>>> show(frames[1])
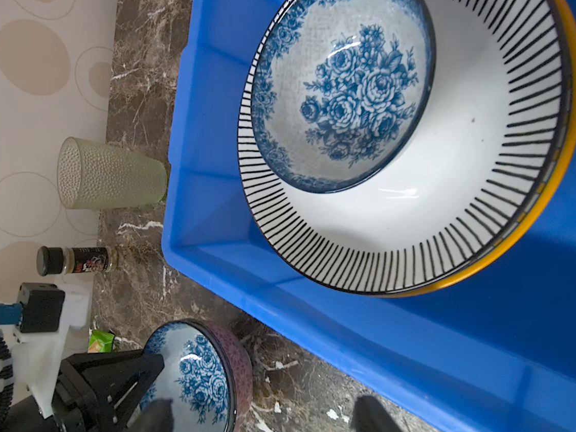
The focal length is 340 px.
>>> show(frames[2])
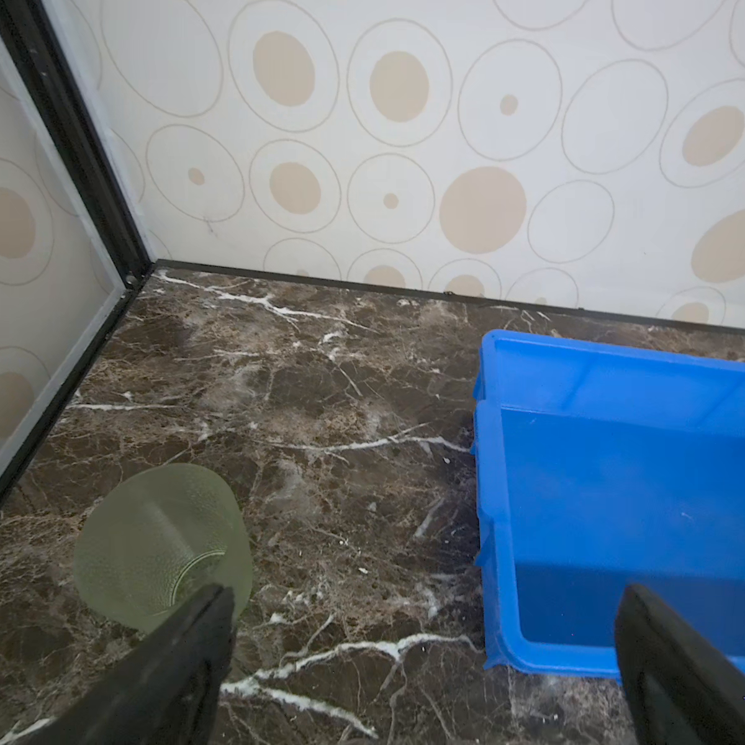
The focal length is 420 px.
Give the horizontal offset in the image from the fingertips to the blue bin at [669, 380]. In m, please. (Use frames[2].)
Something like 0.243 m to the right.
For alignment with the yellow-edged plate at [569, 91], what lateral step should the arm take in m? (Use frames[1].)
Close to 0.132 m to the right.
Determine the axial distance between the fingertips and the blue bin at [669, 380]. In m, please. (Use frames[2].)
The blue bin at [669, 380]: 0.291 m.
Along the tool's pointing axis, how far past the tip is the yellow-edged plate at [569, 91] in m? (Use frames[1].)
Looks like 0.090 m.
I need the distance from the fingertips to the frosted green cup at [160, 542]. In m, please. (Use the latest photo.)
Close to 0.191 m.
